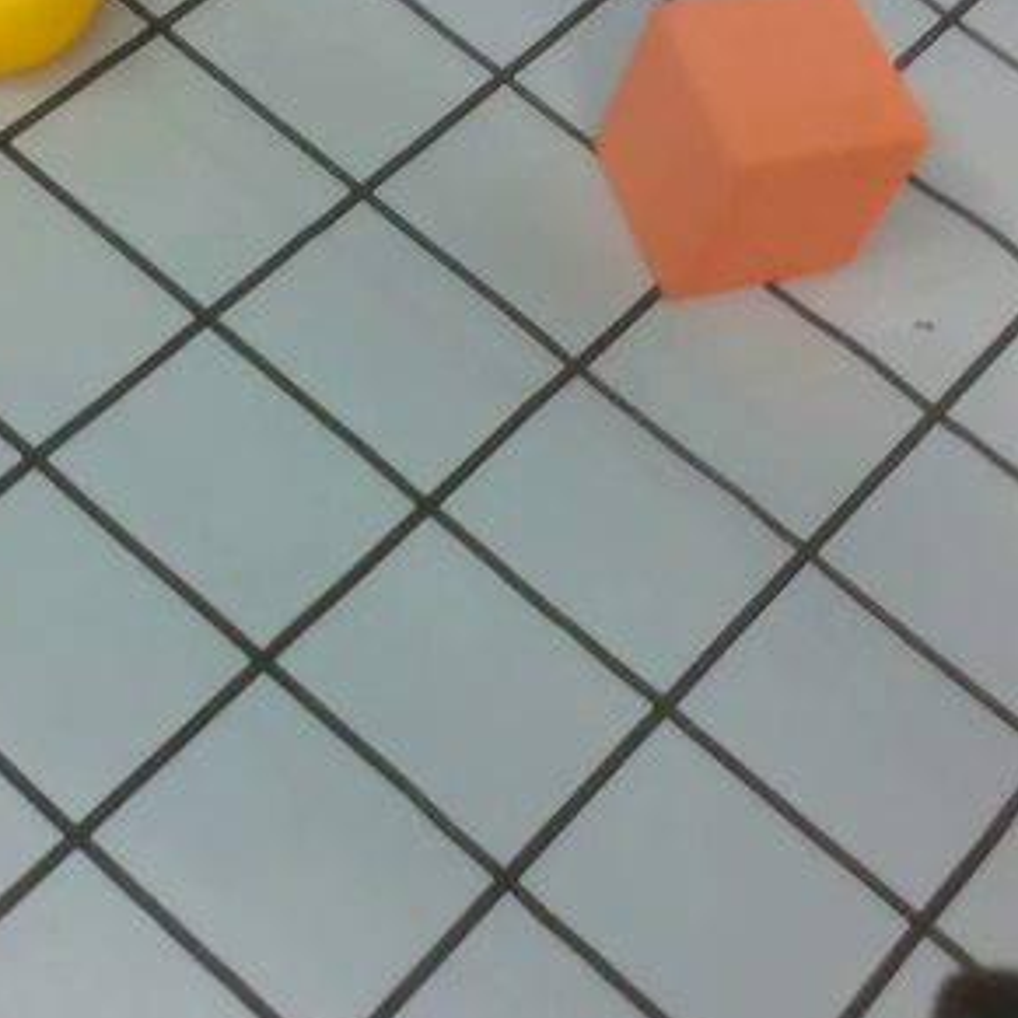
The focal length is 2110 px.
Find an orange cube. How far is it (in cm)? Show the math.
Position in the image: (760, 127)
Edges: (603, 165), (918, 102)
Size in the image = √((918 - 603)² + (165 - 102)²) = 321 px
Actual size ≈ 5.4 cm
Distance = focal length · actual size / size in the image = 2110 · 5.4 / 321 = 35.5 cm
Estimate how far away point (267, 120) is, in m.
0.381
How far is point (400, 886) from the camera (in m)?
0.311
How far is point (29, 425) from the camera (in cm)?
34.1
